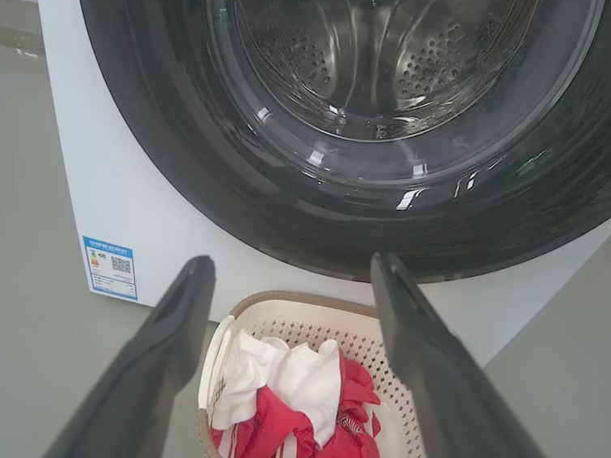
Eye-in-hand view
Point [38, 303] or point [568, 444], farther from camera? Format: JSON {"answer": "point [568, 444]"}
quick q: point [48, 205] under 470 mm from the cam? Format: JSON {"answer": false}
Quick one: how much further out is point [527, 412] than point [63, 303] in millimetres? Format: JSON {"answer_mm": 111}
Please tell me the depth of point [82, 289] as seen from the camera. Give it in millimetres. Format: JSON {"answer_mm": 623}
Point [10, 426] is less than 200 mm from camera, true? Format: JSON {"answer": false}
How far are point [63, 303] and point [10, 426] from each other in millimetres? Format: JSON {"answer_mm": 188}
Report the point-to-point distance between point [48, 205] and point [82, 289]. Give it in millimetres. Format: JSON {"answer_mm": 213}
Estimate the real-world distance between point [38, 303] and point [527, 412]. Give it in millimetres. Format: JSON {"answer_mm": 851}
